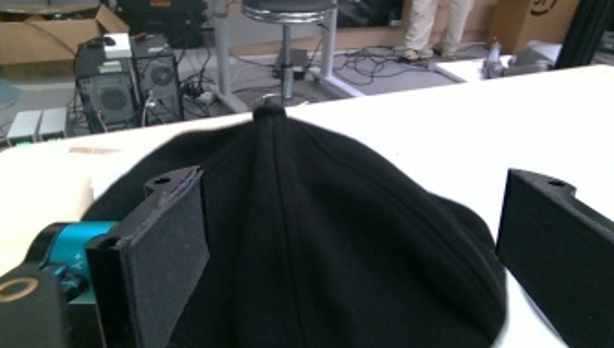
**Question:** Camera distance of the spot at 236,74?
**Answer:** 2.32 m

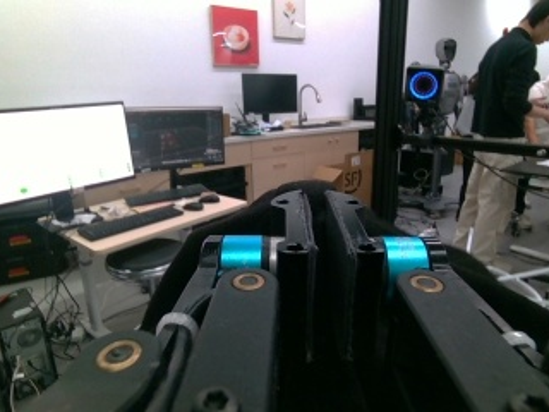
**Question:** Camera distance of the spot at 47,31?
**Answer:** 2.45 m

